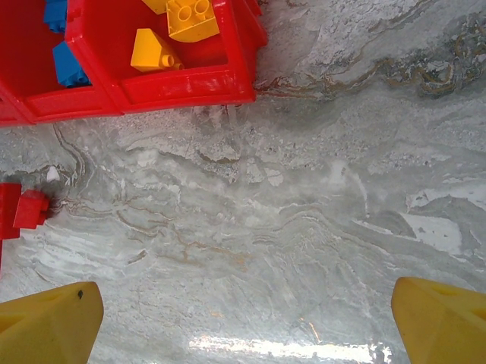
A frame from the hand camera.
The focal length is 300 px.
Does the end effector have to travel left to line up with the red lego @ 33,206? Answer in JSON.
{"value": true}

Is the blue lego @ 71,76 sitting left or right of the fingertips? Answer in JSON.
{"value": "left"}

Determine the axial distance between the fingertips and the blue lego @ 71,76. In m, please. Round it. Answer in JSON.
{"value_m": 0.22}

